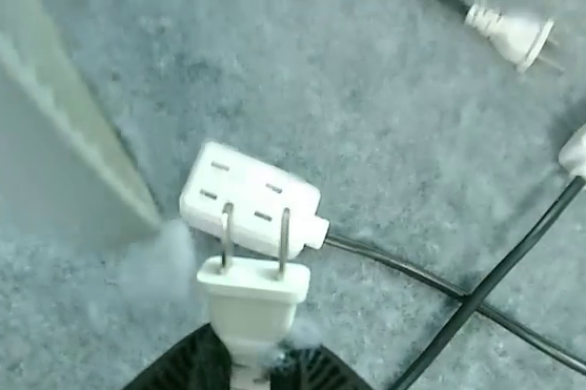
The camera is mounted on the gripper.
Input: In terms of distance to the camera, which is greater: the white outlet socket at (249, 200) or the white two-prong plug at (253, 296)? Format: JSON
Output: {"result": "white outlet socket"}
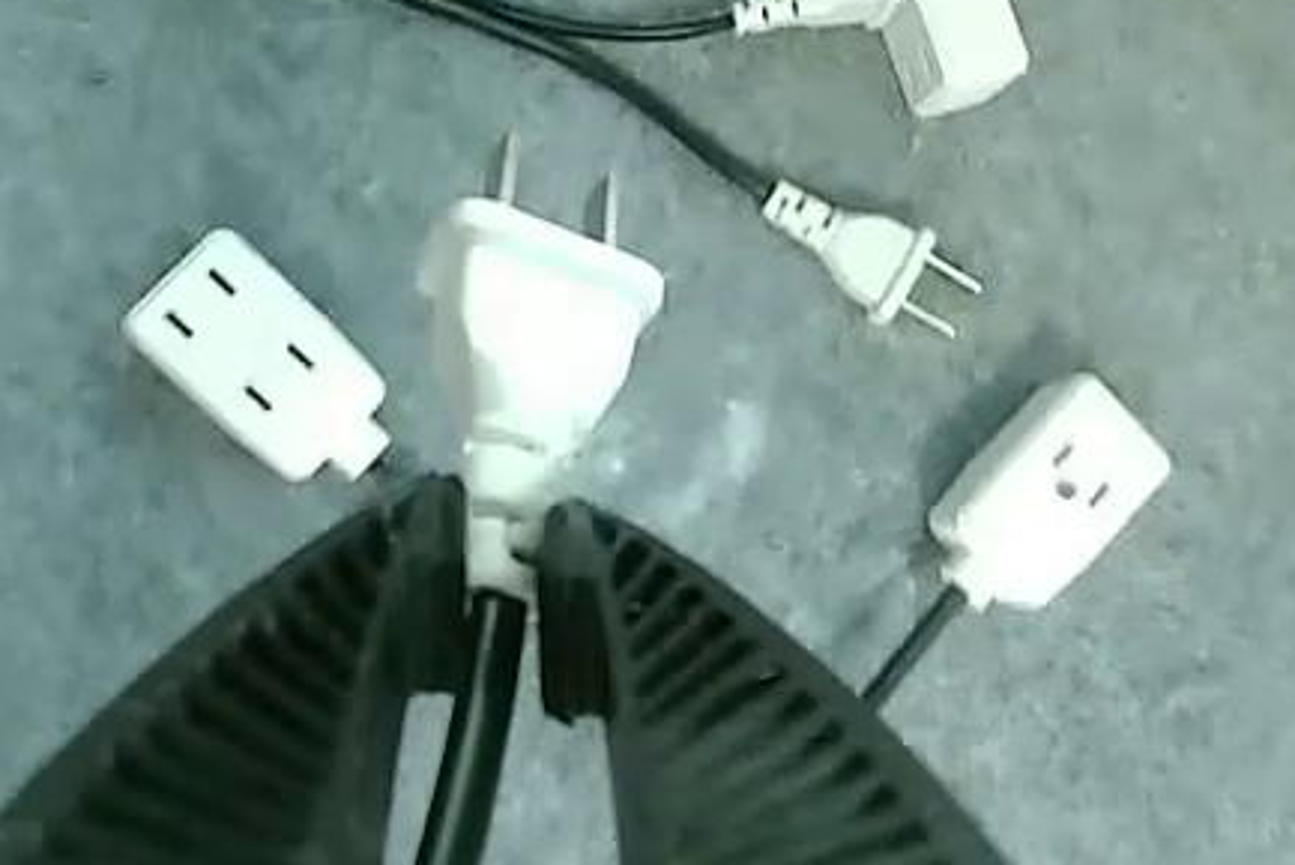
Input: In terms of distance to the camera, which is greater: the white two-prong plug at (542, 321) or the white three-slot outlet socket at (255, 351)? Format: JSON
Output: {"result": "white three-slot outlet socket"}
